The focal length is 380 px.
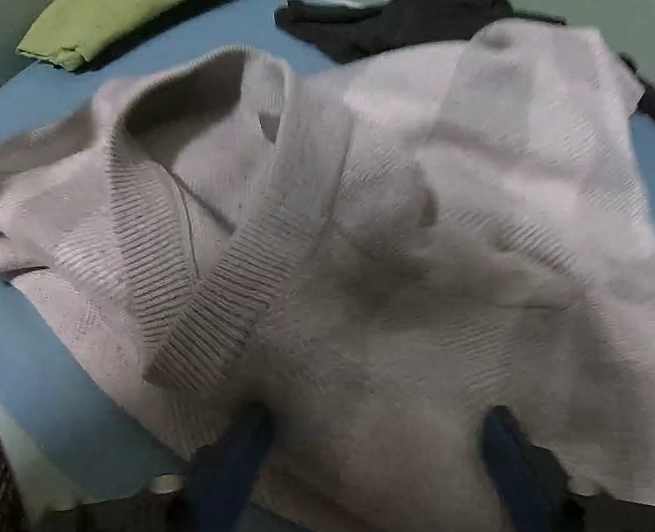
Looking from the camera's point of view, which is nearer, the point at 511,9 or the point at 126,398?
the point at 126,398

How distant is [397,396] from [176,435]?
0.073 meters

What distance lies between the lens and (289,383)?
0.109 meters

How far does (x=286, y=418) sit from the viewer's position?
0.108m

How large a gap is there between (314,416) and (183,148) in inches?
4.92

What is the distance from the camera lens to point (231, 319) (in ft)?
0.368

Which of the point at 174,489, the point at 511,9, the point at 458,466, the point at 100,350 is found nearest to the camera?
the point at 174,489

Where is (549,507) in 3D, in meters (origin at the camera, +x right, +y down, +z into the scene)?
(0.043, 0.047, 0.055)

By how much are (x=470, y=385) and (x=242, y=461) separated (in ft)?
0.232

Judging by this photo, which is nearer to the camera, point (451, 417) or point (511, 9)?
point (451, 417)

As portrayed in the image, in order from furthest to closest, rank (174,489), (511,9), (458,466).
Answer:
(511,9), (458,466), (174,489)

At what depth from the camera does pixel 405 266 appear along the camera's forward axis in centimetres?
13.3

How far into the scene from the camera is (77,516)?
0.183ft

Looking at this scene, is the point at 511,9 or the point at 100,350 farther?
the point at 511,9

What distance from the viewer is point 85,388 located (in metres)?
0.126

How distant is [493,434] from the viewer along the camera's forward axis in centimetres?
8.9

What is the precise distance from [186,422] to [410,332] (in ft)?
0.260

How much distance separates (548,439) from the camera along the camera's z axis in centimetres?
9.9

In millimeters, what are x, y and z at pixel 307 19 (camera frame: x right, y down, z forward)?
(-27, -252, 335)

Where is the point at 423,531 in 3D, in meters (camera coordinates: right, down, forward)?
(0.025, 0.073, 0.085)

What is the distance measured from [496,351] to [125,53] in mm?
431

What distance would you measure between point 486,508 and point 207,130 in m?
0.178

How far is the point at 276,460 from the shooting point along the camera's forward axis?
10.3 cm
